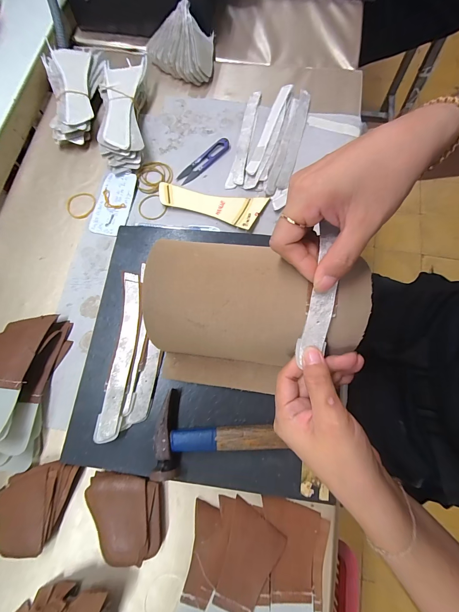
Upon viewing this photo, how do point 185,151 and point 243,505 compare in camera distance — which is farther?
point 185,151

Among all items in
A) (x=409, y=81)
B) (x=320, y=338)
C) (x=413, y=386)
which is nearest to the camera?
(x=320, y=338)

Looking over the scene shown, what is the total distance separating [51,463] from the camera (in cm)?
31.9

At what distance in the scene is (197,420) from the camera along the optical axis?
31.3cm

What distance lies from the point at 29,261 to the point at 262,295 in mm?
363

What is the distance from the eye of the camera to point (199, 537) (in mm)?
297

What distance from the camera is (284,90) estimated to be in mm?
448

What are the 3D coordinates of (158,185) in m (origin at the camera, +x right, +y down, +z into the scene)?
(-0.109, -0.184, 0.417)

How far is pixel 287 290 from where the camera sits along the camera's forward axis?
0.714ft

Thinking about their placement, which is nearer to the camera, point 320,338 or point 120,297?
point 320,338

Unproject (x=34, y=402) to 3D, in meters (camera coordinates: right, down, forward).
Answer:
(-0.232, 0.115, 0.325)

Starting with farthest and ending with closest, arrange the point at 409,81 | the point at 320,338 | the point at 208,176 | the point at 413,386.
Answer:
the point at 409,81, the point at 208,176, the point at 413,386, the point at 320,338

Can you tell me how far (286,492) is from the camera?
29.0cm

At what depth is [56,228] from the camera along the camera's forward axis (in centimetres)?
40.3

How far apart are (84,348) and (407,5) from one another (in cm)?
111.6

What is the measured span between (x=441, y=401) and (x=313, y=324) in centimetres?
20.1

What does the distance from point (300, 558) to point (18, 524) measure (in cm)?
30.2

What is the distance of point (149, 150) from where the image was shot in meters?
0.43

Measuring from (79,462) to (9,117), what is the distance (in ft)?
1.69

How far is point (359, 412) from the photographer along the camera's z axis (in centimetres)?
37.1

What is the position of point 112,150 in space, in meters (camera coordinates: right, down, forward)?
(-0.173, -0.229, 0.401)

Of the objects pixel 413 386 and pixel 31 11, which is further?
pixel 31 11

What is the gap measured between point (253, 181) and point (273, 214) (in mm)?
61
